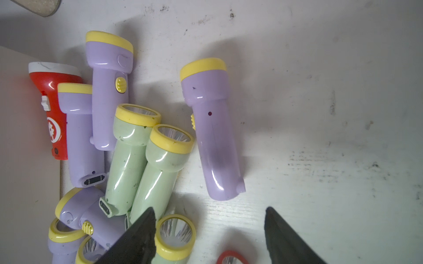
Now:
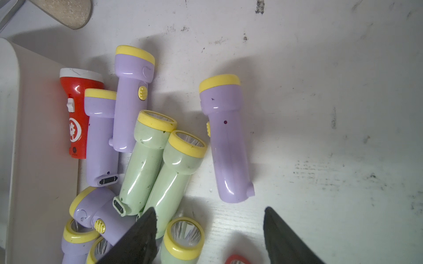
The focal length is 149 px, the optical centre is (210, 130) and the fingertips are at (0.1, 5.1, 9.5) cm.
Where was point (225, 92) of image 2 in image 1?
[208, 79]
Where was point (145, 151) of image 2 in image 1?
[127, 149]
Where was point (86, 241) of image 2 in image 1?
[72, 240]
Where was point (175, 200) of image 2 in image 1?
[162, 198]
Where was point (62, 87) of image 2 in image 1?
[33, 83]
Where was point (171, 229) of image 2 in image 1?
[160, 229]
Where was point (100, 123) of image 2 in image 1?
[78, 120]
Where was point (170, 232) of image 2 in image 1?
[159, 232]
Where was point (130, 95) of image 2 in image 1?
[107, 88]
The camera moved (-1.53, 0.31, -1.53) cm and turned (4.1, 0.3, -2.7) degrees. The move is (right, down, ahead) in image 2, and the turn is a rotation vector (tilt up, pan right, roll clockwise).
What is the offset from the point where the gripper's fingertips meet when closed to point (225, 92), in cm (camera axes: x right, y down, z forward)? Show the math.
Same point in image 1: (208, 79)
Lens distortion: small
Without the rotation = (208, 79) rotated by (-4.1, -0.3, 2.7) degrees = (209, 91)
Disparity in x = 209 - 225 = -16 px
Pixels from centre = 209 - 210 = -1 px
Depth = (focal length × move right - pixels from centre × move ahead) / disparity = (149 × (-1.53) - (-1) × (-1.53)) / (-16) = (-227.97 - 1.53) / (-16) = -229.5 / (-16) = 14.3 cm
Right of the camera ≈ 1.5 cm
Down from the camera ≈ -3.4 cm
Offset = (right, down, depth) - fingertips = (1.5, -3.4, 14.3) - (0.1, 5.1, 9.5) = (1.4, -8.5, 4.8) cm
Between the fingers? no
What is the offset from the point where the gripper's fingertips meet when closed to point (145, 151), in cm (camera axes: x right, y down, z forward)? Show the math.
Same point in image 1: (127, 149)
Lens distortion: small
Without the rotation = (127, 149) rotated by (-4.1, -0.3, 2.7) degrees = (124, 156)
Disparity in x = 124 - 145 = -21 px
Pixels from centre = 124 - 210 = -86 px
Depth = (focal length × move right - pixels from centre × move ahead) / disparity = (149 × (-1.53) - (-86) × (-1.53)) / (-21) = (-227.97 - 131.58) / (-21) = -359.55 / (-21) = 17.1 cm
Right of the camera = (x - centre x) × depth / focal length = (145 - 210) × 17.1 / 149 = -7.5 cm
Down from the camera = (y - centre y) × depth / focal length = (151 - 130) × 17.1 / 149 = 2.4 cm
Offset = (right, down, depth) - fingertips = (-7.5, 2.4, 17.1) - (0.1, 5.1, 9.5) = (-7.6, -2.7, 7.6) cm
Between the fingers? no
